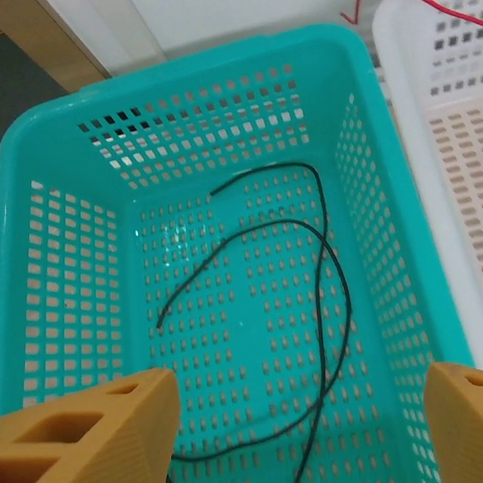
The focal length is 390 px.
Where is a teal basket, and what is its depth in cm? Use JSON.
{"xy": [108, 215], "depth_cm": 34.0}
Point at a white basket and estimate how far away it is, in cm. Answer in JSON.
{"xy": [474, 96], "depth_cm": 33.1}
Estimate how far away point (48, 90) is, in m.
1.395
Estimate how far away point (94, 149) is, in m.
0.310
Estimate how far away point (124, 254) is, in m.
0.342
